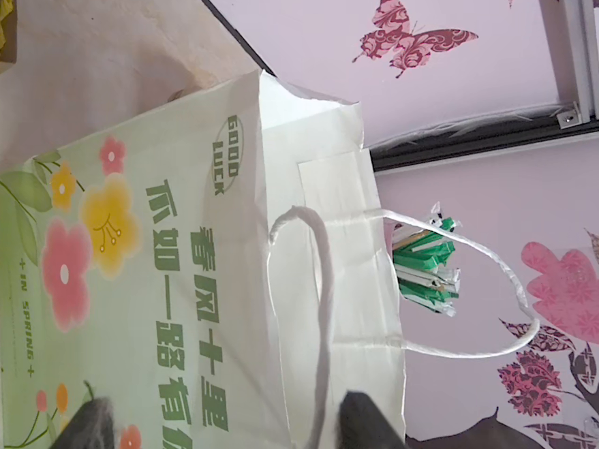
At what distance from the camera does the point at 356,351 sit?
0.906 feet

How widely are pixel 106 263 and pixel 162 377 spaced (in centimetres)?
7.0

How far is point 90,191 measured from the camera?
0.262 meters

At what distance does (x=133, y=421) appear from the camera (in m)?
0.250

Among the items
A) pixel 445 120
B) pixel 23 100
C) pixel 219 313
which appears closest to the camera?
pixel 219 313

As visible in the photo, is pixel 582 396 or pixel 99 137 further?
pixel 582 396

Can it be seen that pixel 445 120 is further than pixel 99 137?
Yes

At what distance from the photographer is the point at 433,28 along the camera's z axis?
73.1 cm

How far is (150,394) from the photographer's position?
0.241 metres

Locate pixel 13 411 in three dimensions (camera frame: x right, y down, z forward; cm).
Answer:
(-20.9, 12.7, 32.0)

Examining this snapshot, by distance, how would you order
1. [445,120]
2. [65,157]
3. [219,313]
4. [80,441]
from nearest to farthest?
[80,441], [219,313], [65,157], [445,120]

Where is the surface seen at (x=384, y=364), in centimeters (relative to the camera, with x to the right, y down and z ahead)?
(4.6, 7.4, 29.1)

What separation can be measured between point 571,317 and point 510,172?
24.8cm

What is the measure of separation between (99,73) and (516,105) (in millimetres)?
752

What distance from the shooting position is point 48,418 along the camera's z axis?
0.298 meters

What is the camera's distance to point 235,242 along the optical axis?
201 millimetres

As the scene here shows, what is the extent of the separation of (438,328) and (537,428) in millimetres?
181

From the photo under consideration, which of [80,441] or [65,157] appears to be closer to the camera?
[80,441]

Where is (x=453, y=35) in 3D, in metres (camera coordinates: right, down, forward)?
(0.237, -0.282, 0.742)

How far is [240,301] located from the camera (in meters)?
0.201

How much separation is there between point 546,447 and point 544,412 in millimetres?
43

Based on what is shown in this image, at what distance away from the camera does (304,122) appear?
27.1cm

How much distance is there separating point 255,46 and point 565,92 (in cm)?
52.6
